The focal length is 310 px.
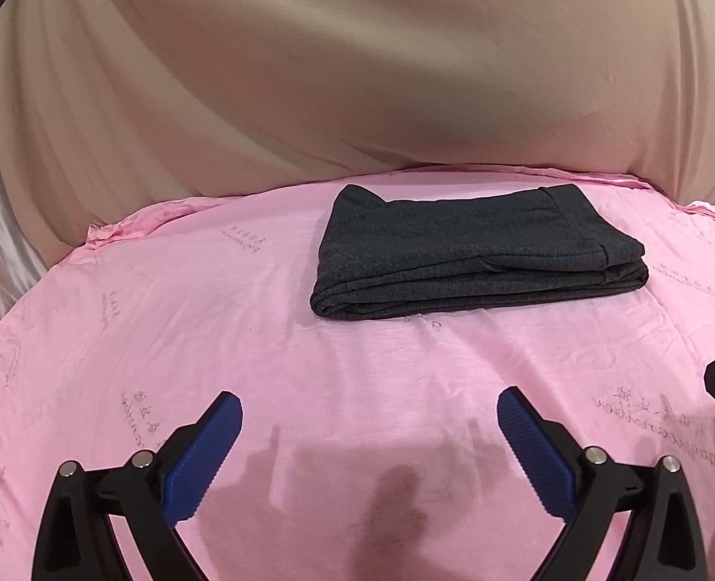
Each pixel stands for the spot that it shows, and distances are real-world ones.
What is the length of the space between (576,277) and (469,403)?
0.449 ft

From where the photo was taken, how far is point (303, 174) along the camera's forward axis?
0.42 metres

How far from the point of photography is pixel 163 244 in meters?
0.43

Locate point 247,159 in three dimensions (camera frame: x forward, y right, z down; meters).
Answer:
(0.409, -0.159, -0.190)

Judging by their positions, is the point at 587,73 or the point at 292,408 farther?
the point at 587,73

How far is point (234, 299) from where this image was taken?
0.903 feet

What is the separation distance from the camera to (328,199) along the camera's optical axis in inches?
16.50

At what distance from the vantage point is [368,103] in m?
0.32

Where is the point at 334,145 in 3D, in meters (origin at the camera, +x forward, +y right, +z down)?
(0.387, -0.031, -0.193)

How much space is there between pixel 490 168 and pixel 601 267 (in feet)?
0.88

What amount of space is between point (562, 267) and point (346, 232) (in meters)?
0.19

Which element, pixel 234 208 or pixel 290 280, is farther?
pixel 234 208

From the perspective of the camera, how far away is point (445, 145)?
1.233 feet

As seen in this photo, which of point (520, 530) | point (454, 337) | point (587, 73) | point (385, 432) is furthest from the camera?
point (587, 73)

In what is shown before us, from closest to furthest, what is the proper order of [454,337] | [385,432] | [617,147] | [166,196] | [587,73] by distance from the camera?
[385,432]
[454,337]
[587,73]
[617,147]
[166,196]

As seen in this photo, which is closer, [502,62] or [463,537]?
[463,537]

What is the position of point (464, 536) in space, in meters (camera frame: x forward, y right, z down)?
(0.099, 0.045, 0.105)

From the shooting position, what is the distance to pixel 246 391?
0.608ft

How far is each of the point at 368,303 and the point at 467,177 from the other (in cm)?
29.0

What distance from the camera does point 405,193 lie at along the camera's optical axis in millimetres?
405

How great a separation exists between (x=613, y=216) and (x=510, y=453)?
37.4 centimetres

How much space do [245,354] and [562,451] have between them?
20.3 cm

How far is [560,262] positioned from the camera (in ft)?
0.63
